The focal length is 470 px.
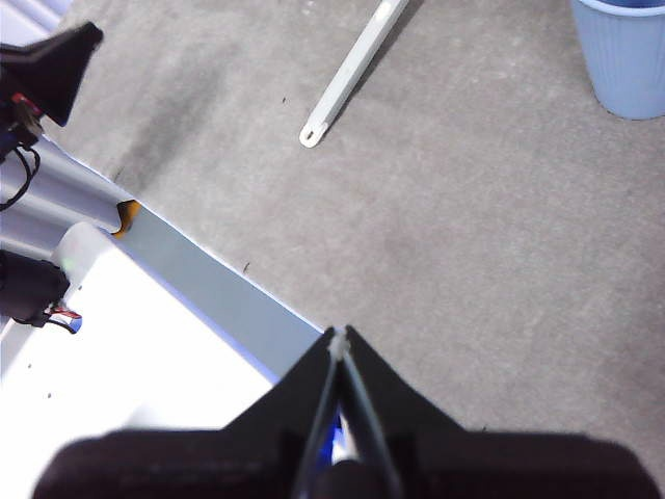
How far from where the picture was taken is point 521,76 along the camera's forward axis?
32.7 cm

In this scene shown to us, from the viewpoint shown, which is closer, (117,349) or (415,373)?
(415,373)

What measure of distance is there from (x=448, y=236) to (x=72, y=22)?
25.88 inches

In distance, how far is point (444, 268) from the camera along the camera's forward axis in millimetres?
310

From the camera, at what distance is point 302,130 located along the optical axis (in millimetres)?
404

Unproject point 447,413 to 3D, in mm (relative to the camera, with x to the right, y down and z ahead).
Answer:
(64, 99, 283)

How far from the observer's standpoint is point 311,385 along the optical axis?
0.095 m

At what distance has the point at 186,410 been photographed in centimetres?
37.3

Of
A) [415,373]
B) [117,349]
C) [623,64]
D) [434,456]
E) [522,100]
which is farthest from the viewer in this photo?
[117,349]

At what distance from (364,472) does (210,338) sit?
1.101 feet

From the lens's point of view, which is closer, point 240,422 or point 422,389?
point 240,422

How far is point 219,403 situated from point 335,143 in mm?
224

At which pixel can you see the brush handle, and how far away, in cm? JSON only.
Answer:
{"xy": [348, 76], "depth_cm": 38.5}

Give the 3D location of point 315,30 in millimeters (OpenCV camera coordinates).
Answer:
(-23, -200, 433)

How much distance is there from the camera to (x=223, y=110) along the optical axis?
45.9 cm

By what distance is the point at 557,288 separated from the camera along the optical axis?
0.906ft

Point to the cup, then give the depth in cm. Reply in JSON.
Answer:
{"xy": [622, 54], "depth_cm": 24.0}

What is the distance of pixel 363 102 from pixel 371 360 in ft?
1.022

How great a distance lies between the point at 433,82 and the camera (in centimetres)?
35.8
